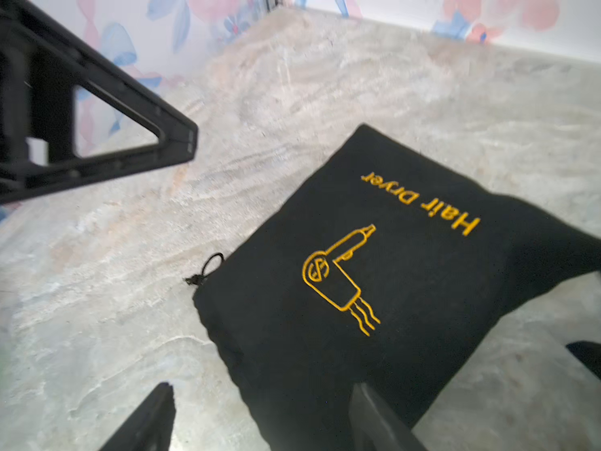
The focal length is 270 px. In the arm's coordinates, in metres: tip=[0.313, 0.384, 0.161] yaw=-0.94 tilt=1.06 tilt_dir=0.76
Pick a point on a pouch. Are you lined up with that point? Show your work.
Pouch: at (378, 294)
Where the gripper would land if lowered straight down: (309, 420)
Error right in the image ≈ 0.068 m
Error up in the image ≈ 0.084 m
Image right, in the arm's axes = (cos(yaw), sin(yaw)) = (cos(-0.94), sin(-0.94)) = (0.590, -0.808)
Image up, in the arm's axes = (-sin(yaw), cos(yaw)) = (0.808, 0.590)
Move = error right × image right + error up × image up = 0.068 × (0.590, -0.808) + 0.084 × (0.808, 0.590) = (0.108, -0.005) m
New position = tip + move = (0.313, 0.384) + (0.108, -0.005) = (0.421, 0.379) m
Distance to move = √(0.108² + (-0.005)²) = 0.108 m
Lined up (within 0.02 m)? 0.108 ≥ 0.02, so no
